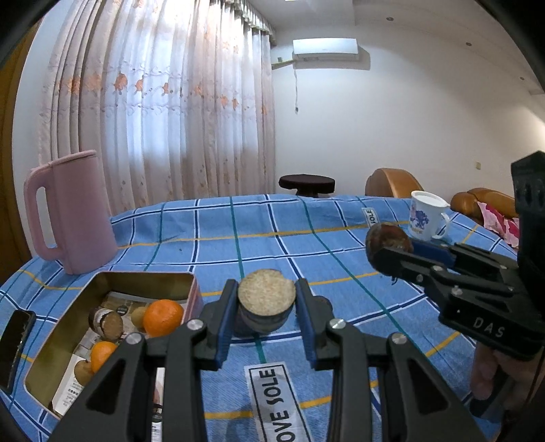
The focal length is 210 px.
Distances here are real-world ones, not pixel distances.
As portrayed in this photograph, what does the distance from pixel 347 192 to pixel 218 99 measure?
72.74 inches

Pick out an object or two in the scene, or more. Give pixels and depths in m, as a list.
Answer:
- tin [102,277]: 0.207 m

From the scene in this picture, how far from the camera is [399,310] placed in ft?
0.677

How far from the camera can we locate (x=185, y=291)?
22.7 cm

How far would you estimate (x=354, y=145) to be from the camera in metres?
2.201

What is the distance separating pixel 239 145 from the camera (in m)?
1.813

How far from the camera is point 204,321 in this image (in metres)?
0.080

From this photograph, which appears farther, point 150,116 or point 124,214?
point 150,116

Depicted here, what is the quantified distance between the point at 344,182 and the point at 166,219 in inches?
94.99

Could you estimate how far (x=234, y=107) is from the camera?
1626 mm

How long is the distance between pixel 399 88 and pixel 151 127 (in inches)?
104.19

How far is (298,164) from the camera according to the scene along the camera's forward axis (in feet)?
8.257

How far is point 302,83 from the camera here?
82.03 inches

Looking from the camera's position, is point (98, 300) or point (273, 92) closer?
point (98, 300)

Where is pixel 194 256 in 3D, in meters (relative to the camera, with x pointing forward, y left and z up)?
(0.342, 0.123, -0.042)

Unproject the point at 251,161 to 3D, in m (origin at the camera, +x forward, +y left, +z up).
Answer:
(2.067, 0.157, 0.739)

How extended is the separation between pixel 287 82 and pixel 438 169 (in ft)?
7.292

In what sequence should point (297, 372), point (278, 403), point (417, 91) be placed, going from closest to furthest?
point (278, 403), point (297, 372), point (417, 91)
